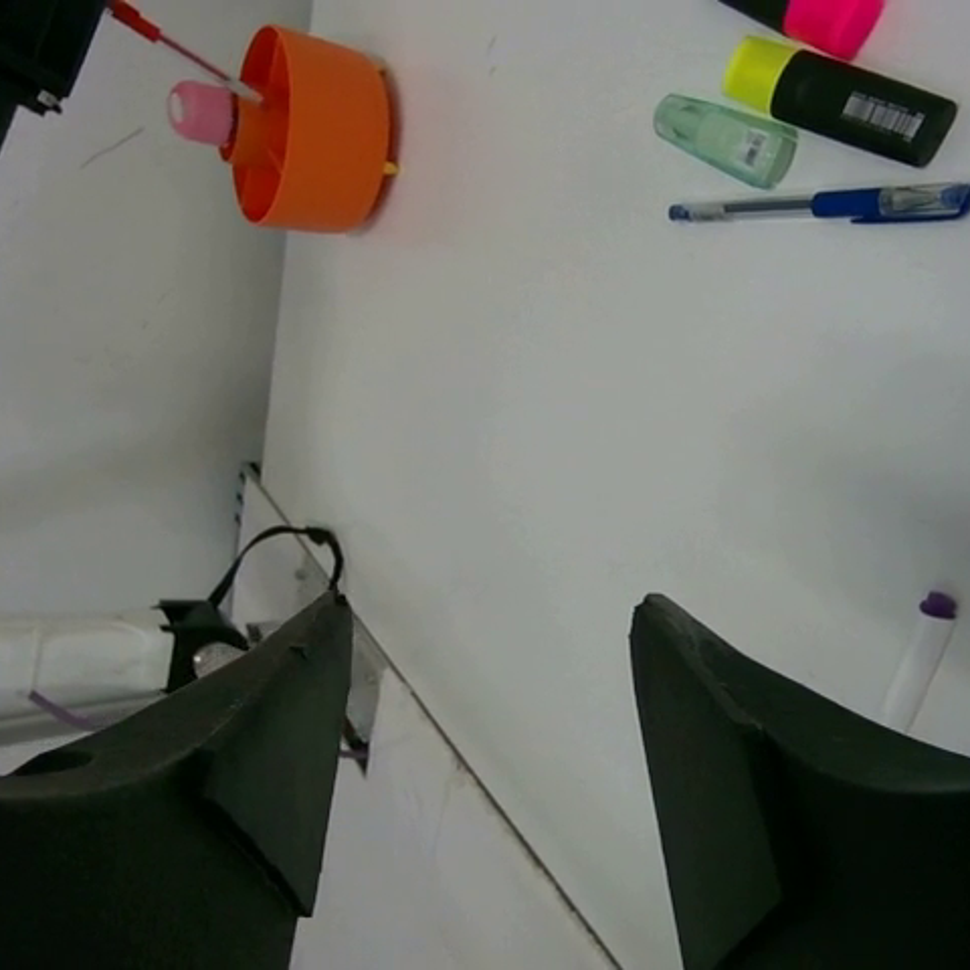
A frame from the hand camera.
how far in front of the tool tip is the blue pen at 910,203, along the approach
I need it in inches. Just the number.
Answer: 7.7
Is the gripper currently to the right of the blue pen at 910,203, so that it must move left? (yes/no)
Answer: no
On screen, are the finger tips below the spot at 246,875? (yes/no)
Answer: no
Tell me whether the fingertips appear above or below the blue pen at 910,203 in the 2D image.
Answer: below
